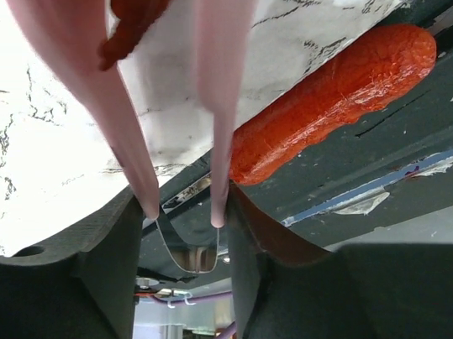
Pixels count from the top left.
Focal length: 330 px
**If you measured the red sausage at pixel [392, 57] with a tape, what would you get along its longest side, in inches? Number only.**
3.5

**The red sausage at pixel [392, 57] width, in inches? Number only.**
0.9

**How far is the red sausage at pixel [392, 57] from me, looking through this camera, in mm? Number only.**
98

